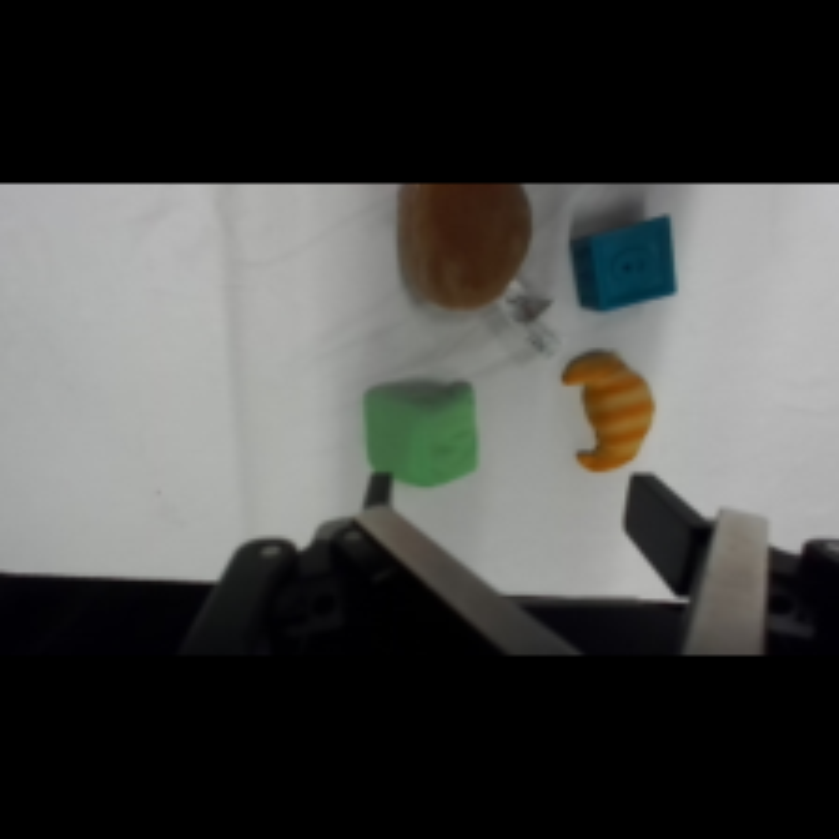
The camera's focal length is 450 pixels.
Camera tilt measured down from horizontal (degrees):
73 degrees
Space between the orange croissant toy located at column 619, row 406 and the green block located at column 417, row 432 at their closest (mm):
77 millimetres
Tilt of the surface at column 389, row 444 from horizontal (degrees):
36 degrees
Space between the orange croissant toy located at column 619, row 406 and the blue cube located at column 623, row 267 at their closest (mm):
42 millimetres
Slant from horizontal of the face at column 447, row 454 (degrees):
34 degrees
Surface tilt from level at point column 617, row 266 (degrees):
3 degrees
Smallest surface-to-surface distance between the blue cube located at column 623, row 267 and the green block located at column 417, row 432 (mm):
109 millimetres
